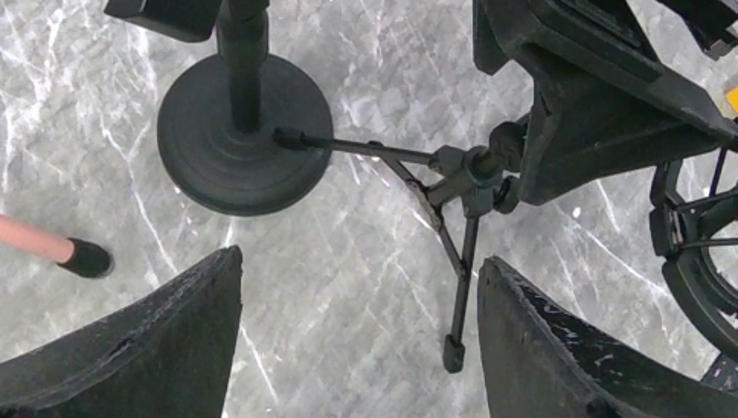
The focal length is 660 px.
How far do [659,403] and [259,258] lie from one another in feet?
1.156

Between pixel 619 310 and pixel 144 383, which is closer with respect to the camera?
pixel 144 383

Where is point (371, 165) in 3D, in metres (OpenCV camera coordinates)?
(0.002, -0.029, 0.435)

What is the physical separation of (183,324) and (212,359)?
0.021m

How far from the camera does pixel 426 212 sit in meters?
0.432

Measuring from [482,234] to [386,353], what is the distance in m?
0.100

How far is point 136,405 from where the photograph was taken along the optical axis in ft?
0.285

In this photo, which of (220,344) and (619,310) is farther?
(619,310)

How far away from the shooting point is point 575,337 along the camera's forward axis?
96mm

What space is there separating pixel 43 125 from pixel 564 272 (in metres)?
0.346

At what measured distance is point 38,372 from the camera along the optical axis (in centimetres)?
8.0

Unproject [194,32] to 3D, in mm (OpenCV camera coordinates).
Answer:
(-62, -63, 235)

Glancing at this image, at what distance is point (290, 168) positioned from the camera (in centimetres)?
41.0

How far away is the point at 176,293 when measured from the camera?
0.115m

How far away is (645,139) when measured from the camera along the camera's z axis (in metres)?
0.216

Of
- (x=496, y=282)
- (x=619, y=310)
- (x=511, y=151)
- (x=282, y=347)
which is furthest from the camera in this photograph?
(x=619, y=310)

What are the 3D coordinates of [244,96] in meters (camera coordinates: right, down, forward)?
(-0.067, -0.061, 0.358)

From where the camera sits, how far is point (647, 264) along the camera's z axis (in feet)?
1.469

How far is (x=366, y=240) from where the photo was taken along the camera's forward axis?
0.421 meters

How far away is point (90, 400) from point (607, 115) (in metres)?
0.178

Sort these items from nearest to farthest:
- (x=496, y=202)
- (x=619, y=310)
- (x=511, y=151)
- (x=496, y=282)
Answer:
(x=496, y=282) < (x=511, y=151) < (x=496, y=202) < (x=619, y=310)

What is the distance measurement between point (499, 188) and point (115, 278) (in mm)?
228

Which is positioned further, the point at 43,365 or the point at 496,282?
the point at 496,282
